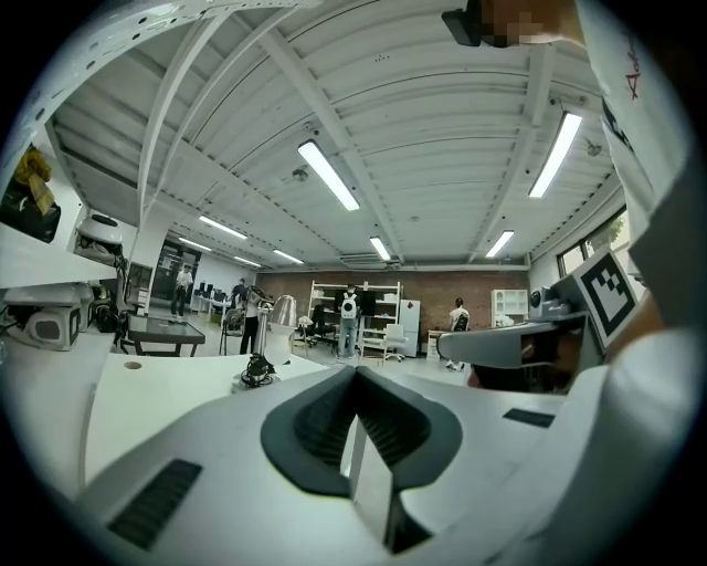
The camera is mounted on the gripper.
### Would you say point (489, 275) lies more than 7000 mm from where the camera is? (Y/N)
N.

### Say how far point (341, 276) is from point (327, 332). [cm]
188.9 cm.

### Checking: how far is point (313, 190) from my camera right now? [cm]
253.3 cm.

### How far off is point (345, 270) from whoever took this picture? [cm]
544.2 cm.

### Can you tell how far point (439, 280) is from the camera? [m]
4.441 m.

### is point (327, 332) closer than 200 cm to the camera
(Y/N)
N.

